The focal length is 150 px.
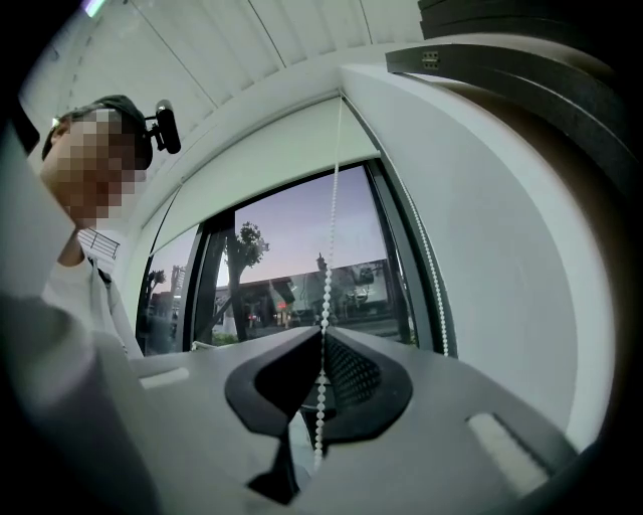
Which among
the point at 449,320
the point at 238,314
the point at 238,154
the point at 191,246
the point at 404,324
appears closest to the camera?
the point at 449,320

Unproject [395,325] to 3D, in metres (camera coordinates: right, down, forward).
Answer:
(0.168, 0.167, 0.321)

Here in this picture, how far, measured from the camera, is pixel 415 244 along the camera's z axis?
0.33 metres

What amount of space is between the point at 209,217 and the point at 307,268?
0.59 metres

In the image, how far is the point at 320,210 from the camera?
0.53 m

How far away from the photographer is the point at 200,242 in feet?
2.02

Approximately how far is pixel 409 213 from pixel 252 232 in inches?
22.47

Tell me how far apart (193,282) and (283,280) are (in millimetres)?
463

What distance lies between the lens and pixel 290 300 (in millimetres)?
435

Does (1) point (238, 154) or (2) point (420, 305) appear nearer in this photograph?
(2) point (420, 305)

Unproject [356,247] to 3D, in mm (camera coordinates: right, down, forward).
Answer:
(91, -20, 428)

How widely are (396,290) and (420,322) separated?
3.75 inches

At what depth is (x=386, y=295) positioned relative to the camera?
1.162 ft

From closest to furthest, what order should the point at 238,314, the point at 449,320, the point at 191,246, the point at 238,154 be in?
the point at 449,320, the point at 238,314, the point at 191,246, the point at 238,154

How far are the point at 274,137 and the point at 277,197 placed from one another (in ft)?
1.46

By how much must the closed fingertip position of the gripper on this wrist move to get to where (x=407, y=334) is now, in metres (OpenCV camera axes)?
(0.194, 0.126, 0.188)

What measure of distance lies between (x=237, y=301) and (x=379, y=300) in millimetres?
475

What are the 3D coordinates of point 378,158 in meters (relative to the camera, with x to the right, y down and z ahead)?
(0.190, -0.340, 0.467)

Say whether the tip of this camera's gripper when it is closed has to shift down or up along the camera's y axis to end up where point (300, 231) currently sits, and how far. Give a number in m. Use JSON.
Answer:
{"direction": "up", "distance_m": 0.133}

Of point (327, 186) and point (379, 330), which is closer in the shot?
point (379, 330)

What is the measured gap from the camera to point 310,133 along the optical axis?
24.15 inches

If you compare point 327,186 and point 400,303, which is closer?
point 400,303

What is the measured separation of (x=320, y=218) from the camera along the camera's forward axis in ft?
1.69

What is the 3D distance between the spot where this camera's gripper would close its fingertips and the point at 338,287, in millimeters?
302

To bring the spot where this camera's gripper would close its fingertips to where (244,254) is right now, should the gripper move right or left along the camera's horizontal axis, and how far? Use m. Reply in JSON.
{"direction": "left", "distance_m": 0.311}

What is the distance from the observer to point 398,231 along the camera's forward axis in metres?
0.36

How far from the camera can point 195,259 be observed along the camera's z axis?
0.58 metres
